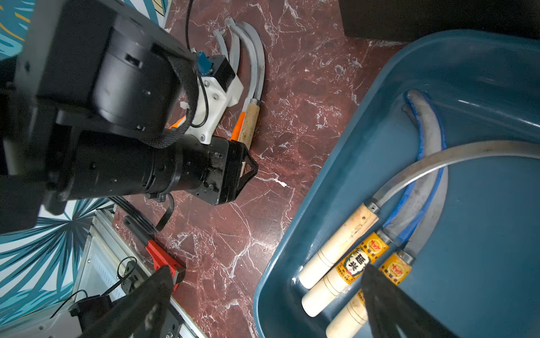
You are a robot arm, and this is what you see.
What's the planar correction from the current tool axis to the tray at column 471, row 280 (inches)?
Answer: 8.3in to the right; 3.8in down
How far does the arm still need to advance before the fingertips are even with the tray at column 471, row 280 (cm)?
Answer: 6.5cm
